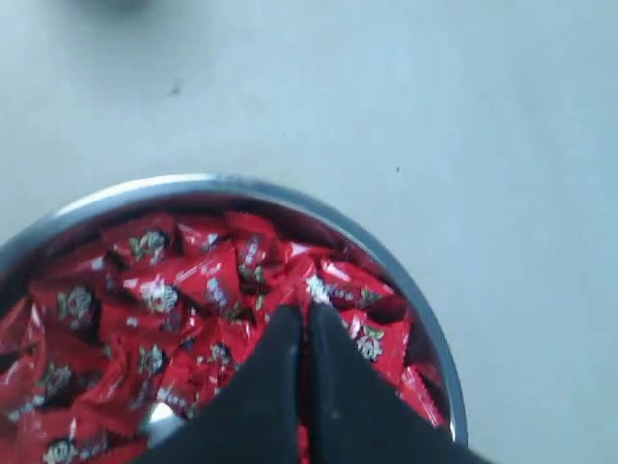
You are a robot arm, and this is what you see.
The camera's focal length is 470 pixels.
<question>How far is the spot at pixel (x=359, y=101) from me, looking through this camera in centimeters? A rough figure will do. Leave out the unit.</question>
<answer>26</answer>
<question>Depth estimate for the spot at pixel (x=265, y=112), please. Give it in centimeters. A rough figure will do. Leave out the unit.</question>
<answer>24</answer>
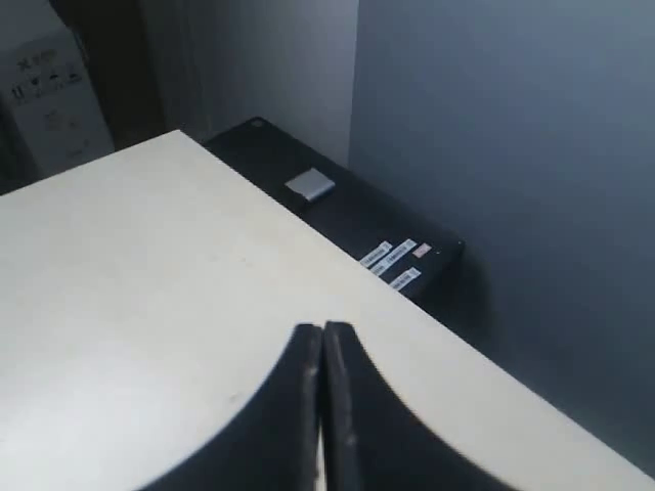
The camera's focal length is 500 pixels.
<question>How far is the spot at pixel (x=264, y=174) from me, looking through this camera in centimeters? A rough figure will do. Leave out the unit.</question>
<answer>96</answer>
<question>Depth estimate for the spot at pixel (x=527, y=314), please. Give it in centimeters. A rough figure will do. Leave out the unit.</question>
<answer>84</answer>
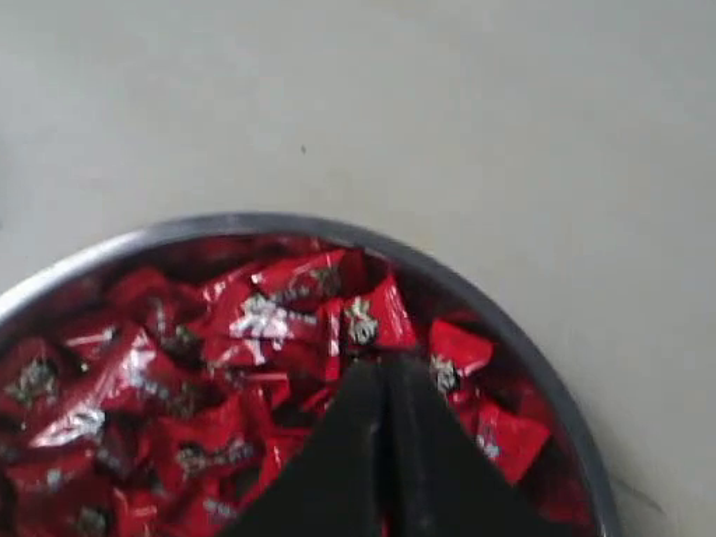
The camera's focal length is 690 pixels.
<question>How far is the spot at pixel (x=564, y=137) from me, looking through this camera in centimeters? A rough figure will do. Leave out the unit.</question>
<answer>31</answer>
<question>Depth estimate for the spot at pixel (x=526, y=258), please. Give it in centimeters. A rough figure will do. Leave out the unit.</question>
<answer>28</answer>
